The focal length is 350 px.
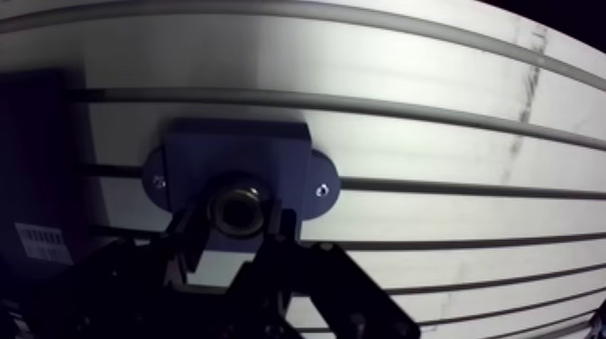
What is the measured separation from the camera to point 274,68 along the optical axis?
0.577 ft

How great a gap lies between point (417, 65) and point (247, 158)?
0.350 ft

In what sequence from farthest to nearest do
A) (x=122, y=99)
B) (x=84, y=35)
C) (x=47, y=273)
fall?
(x=47, y=273)
(x=122, y=99)
(x=84, y=35)

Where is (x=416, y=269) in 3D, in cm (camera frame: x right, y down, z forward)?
(9.2, 7.1, 25.6)

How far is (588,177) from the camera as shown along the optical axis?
228mm

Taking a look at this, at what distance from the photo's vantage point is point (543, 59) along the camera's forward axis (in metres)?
0.183

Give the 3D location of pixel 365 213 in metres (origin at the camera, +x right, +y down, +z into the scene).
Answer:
(0.044, 0.023, 0.226)

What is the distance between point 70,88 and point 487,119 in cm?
26.5

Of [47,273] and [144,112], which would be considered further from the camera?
[47,273]

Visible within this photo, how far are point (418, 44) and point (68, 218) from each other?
254 mm

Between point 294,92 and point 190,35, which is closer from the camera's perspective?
point 190,35

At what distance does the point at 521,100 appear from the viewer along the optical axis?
0.192 meters

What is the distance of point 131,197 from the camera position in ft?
0.683

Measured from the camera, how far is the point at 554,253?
0.885ft

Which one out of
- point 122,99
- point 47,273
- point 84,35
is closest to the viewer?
point 84,35

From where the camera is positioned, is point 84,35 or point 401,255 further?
point 401,255

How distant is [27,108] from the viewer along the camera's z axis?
0.165m

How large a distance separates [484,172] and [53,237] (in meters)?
0.320

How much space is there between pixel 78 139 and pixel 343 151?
0.545ft

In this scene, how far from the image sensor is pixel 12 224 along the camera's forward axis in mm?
204

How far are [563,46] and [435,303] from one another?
0.238 metres

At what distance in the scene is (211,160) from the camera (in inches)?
6.79

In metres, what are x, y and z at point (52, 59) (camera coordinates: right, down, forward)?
(-0.147, -0.071, 0.158)
